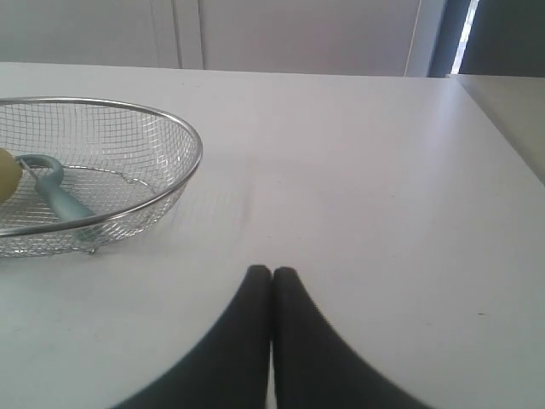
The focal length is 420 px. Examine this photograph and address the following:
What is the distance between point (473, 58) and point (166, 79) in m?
0.618

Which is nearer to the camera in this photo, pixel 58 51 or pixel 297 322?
pixel 297 322

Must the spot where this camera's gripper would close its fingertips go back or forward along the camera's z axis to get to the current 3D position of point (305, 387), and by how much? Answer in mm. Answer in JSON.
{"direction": "back", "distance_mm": 57}

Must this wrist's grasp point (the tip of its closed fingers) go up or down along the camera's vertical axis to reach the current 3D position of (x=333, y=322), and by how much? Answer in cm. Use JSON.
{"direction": "down", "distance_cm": 6.2}

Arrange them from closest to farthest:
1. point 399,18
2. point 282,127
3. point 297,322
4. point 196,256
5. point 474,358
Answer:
point 297,322, point 474,358, point 196,256, point 282,127, point 399,18

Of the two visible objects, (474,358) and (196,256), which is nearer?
(474,358)

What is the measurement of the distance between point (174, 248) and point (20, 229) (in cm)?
11.7

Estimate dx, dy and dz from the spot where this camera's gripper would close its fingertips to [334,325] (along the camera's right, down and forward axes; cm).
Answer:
(4.3, 6.4, 17.7)

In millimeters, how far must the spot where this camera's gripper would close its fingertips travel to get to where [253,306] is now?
29

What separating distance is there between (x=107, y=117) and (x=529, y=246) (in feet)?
1.415

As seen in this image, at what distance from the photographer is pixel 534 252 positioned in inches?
14.17

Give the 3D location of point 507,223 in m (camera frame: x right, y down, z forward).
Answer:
(0.217, 0.033, 0.391)

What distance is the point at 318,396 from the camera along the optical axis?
0.059m

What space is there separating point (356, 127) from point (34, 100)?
378 millimetres

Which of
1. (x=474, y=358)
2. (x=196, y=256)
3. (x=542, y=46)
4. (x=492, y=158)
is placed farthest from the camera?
(x=542, y=46)

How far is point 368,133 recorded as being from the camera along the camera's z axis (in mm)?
537

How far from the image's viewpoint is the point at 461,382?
0.263 metres

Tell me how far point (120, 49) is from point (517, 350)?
0.900 metres

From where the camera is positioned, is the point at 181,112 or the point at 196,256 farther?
the point at 181,112

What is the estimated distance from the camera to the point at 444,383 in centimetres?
26.2

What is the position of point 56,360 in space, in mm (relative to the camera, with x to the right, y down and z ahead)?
(-139, 112, 275)

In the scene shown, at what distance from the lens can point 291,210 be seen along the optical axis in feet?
1.335

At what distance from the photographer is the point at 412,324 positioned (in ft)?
0.979

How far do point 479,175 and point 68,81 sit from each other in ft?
2.037

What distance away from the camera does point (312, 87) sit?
2.199 ft

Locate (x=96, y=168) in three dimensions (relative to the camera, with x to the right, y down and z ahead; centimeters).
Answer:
(-19.2, -2.1, 46.2)

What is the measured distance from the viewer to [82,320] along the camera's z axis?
0.988 feet
